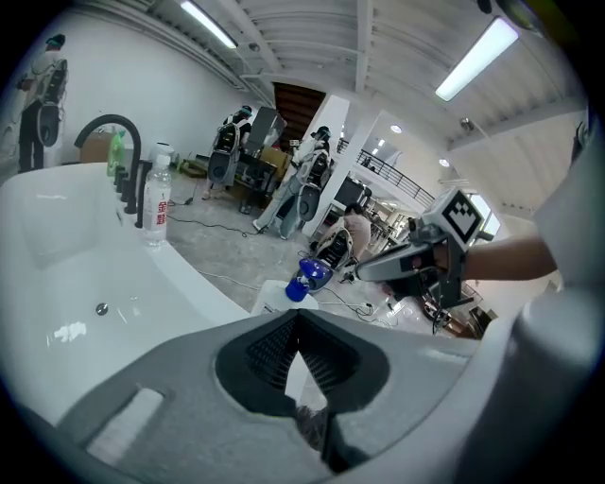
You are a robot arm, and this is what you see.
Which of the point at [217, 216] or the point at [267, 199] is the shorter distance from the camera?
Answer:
The point at [217, 216]
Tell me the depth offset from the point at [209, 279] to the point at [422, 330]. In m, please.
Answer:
Approx. 0.63 metres
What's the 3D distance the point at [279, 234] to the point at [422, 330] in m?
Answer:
Approx. 2.66 metres
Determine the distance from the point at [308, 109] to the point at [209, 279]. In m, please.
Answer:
Approx. 4.13 metres
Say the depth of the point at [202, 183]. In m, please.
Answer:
Approx. 2.49 metres
